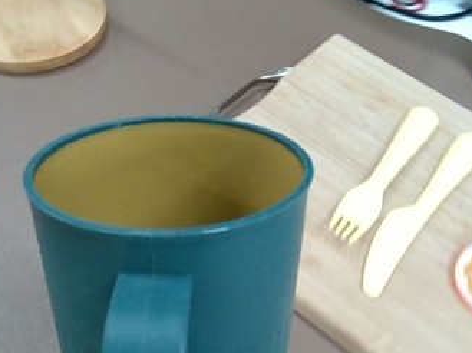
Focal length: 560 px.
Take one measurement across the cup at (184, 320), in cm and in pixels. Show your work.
True size: about 6.8 cm
Endpoints: (61, 347), (292, 297)
Size in pixels = sqrt((292 - 61)^2 + (347 - 297)^2) = 236 px
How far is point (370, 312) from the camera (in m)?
0.34
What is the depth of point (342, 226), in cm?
37.4
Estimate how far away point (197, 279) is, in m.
0.13
